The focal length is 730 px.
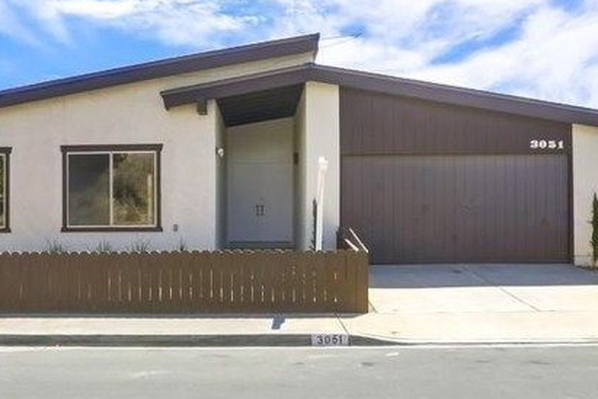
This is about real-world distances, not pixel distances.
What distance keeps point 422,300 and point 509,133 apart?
5676 millimetres

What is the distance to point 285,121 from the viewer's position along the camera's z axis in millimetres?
20562

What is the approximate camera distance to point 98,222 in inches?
594

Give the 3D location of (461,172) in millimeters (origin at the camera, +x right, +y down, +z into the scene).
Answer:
(3513, -585, 16328)

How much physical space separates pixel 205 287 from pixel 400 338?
3.23 metres

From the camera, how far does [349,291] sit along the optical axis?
11.1 metres

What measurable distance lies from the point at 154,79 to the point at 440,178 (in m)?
6.50

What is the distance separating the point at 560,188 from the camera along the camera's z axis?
1636 cm

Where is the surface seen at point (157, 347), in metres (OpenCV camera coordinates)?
(-1.81, 1.90, 9.28)

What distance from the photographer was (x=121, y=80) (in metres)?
14.9

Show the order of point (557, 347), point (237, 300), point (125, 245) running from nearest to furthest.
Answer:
point (557, 347) → point (237, 300) → point (125, 245)

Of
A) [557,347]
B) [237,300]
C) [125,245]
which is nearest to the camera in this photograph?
[557,347]

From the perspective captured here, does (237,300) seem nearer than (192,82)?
Yes

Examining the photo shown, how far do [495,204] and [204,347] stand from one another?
9.07 meters

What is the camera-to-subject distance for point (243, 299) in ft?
36.7

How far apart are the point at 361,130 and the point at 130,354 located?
875 centimetres

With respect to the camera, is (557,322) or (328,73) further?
(328,73)

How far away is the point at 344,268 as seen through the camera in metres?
11.1

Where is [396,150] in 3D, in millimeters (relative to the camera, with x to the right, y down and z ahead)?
(2083, -1053, 16095)

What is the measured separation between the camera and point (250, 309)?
1115cm

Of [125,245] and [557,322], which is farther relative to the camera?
[125,245]

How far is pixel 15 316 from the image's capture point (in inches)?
425

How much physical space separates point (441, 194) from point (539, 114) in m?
2.61
